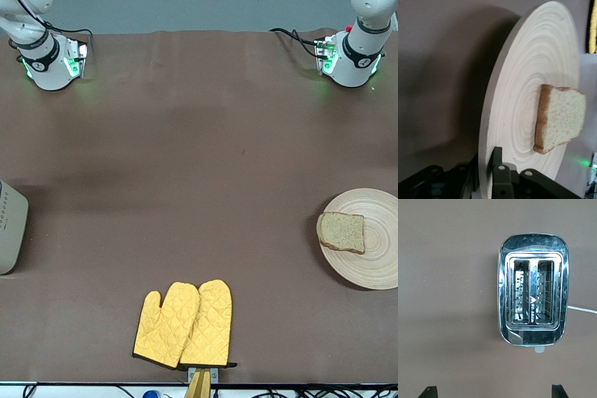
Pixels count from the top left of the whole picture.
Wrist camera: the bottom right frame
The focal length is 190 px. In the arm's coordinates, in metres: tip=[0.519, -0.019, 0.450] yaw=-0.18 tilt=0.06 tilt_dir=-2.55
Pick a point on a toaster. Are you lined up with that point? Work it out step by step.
Toaster: pixel (532, 288)
Where the gripper would land: (507, 325)
Error right in the picture ≈ 0.056 m
Error up in the picture ≈ 0.081 m
Picture right, in the arm's axes = (cos(yaw), sin(yaw)) = (cos(-0.18), sin(-0.18)) = (0.984, -0.179)
Picture up, in the arm's axes = (-sin(yaw), cos(yaw)) = (0.179, 0.984)
Move = error right × picture right + error up × picture up = 0.056 × (0.984, -0.179) + 0.081 × (0.179, 0.984) = (0.070, 0.070) m
Target = tip + move = (0.519, -0.019) + (0.070, 0.070) = (0.589, 0.051) m
Length of the move = √(0.070² + 0.070²) = 0.099 m
Lined up (within 0.02 m)? 0.099 ≥ 0.02, so no
